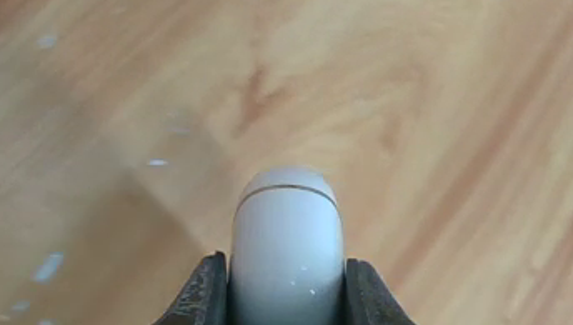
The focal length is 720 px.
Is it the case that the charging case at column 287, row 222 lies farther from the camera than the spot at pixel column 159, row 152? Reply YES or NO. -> NO
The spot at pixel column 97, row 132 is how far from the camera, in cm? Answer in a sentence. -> The camera is separated from the spot at pixel column 97, row 132 by 18.1 cm.
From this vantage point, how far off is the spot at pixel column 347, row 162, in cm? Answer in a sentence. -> The spot at pixel column 347, row 162 appears at a camera distance of 22.7 cm.
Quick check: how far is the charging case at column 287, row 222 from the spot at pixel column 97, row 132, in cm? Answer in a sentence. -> The direct distance between the charging case at column 287, row 222 and the spot at pixel column 97, row 132 works out to 7.1 cm.
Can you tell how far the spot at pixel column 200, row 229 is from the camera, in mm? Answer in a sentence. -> From the viewpoint of this photo, the spot at pixel column 200, row 229 is 196 mm away.
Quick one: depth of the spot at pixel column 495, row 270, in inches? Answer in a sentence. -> The camera is separated from the spot at pixel column 495, row 270 by 10.4 in.
